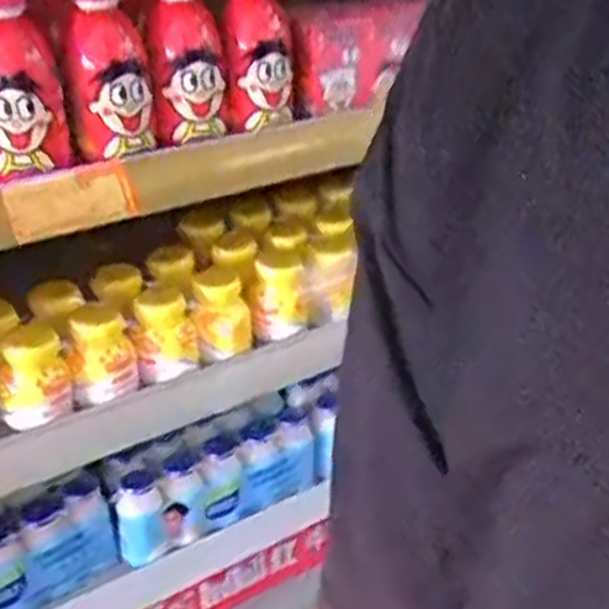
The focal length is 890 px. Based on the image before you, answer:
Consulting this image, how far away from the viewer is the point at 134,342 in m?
0.760

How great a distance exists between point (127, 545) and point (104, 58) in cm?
44.3

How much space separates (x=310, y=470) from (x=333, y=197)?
0.987 feet

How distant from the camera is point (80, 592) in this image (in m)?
0.823

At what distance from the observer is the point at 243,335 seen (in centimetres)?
81.5

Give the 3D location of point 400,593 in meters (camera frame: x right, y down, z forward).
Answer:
(0.040, 0.120, 0.363)

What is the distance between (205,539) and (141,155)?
1.296 ft

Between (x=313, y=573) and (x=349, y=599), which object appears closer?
(x=349, y=599)

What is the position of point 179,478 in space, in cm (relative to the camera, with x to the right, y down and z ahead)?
(-11.9, 16.7, 84.9)

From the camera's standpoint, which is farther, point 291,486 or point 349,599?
point 291,486

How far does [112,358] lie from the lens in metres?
0.750

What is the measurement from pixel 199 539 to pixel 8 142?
0.431 m

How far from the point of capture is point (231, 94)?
2.377ft

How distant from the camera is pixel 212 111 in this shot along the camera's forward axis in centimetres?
71.8

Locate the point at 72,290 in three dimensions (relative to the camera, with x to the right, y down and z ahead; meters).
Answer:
(-0.199, -0.012, 0.778)

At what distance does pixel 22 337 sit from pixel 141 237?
147 mm

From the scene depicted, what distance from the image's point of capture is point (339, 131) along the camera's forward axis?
0.801m

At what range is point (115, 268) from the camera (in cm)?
81.3

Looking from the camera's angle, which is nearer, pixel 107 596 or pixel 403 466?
pixel 403 466

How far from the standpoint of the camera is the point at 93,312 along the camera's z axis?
0.747m

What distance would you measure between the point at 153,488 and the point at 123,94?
1.203ft

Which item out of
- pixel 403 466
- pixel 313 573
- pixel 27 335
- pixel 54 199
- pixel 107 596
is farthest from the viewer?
pixel 313 573

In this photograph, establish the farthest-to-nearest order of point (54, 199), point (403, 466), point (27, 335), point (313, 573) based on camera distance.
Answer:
point (313, 573)
point (27, 335)
point (54, 199)
point (403, 466)
